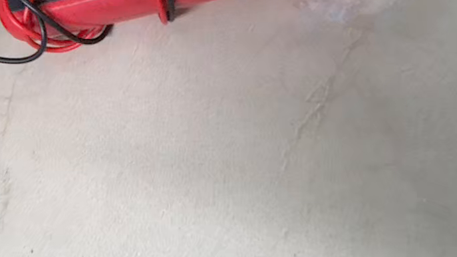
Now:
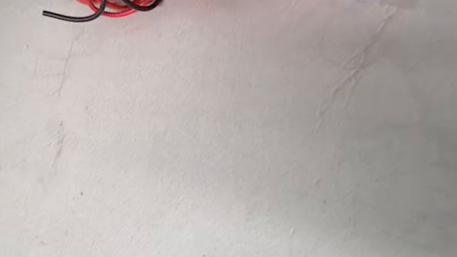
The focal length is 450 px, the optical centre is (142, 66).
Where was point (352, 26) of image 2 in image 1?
[314, 54]
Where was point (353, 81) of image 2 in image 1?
[319, 116]
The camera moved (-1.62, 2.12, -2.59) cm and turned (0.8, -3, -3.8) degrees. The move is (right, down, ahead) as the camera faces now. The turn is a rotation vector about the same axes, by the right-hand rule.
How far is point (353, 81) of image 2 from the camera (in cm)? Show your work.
Match in image 1: (319, 116)
Lens distortion: small
Without the rotation = (319, 116) rotated by (-0.8, 3, 3.8) degrees = (343, 136)
Shift in y = 136 - 81 = 55 px
Pixels from centre = 136 - 66 = 70 px
Depth = (focal length * move down - pixels from centre * move ahead) / shift = (450 * 2.12 - 70 * (-2.59)) / 55 = (954 - (-181.3)) / 55 = 1135.3 / 55 = 20.6 cm
